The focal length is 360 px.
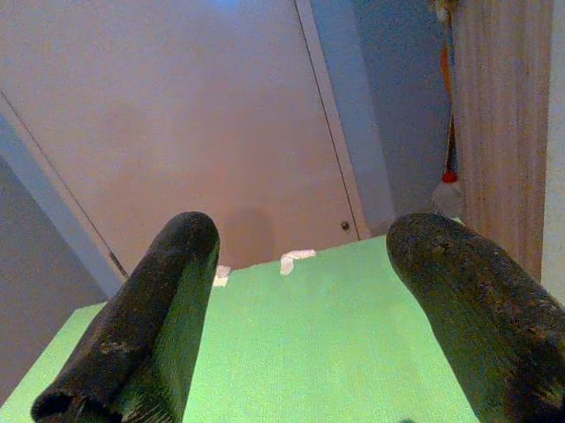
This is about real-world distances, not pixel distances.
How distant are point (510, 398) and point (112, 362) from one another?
0.222ft

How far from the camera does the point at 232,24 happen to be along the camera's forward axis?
893 millimetres

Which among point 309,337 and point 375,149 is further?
point 375,149

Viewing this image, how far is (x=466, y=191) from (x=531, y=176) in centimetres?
25.2

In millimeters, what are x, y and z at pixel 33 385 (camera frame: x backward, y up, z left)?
(-444, -223, 314)

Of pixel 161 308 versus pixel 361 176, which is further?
pixel 361 176

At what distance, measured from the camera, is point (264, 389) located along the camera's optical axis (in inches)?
13.08

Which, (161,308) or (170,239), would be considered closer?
(161,308)

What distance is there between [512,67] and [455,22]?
177 millimetres

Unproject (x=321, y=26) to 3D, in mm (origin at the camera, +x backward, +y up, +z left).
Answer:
(-892, 453, -90)

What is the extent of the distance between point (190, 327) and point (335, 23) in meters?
0.956

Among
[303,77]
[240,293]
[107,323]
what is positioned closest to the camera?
[107,323]

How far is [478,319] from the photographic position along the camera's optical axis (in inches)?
2.68

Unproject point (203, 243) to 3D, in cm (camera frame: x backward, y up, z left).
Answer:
(-9.1, -0.9, 2.1)

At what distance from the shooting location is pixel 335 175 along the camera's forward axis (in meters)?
1.033

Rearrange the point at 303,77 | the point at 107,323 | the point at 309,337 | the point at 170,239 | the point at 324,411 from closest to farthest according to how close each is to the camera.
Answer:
the point at 107,323 → the point at 170,239 → the point at 324,411 → the point at 309,337 → the point at 303,77

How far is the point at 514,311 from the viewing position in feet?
0.202

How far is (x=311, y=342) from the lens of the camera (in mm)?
363

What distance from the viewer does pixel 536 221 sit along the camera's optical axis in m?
0.535

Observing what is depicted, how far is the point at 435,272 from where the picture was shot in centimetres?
8.1

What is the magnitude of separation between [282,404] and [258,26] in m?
0.859

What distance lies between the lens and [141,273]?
0.233 ft

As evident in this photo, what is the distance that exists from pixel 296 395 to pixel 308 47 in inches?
32.54
